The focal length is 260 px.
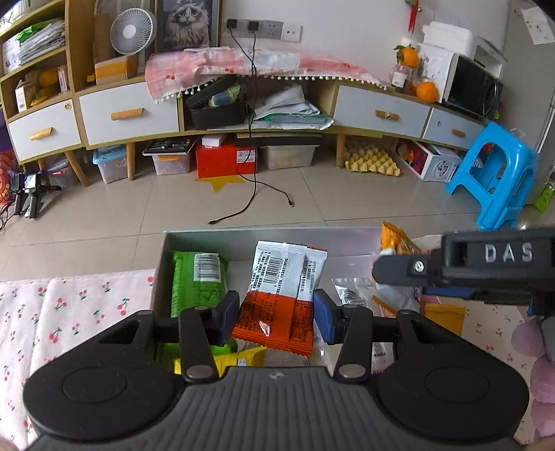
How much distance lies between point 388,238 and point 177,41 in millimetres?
1055

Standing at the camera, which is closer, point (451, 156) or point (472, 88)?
point (472, 88)

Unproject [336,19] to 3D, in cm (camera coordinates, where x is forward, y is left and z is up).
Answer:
(78.8, -26.0, 92.3)

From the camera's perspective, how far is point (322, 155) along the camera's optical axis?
1.13 meters

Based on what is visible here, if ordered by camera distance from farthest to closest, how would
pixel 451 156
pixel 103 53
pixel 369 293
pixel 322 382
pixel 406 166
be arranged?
pixel 406 166
pixel 451 156
pixel 103 53
pixel 369 293
pixel 322 382

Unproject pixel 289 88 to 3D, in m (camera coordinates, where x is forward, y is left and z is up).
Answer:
(0.833, -0.052, 0.538)

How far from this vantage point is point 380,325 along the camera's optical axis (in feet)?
0.29

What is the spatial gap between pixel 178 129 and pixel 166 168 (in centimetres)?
18.7

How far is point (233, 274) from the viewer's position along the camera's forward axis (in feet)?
0.83

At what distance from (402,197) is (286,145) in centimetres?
52.9

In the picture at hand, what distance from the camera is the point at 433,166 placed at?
1.08 m

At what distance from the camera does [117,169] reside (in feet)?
2.83

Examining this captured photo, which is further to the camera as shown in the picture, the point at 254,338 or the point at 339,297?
the point at 339,297

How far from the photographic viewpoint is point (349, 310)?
102mm

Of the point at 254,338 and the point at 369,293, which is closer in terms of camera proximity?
the point at 254,338

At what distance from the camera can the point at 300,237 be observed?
10.13 inches

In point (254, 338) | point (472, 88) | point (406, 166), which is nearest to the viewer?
point (254, 338)

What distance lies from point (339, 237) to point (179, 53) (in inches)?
33.08

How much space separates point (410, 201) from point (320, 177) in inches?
15.67

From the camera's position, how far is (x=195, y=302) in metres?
0.18

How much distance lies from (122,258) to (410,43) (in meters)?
1.41

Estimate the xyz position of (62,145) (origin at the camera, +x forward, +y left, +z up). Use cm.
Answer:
(67.4, 79.5, 33.9)

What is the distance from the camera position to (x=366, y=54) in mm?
916
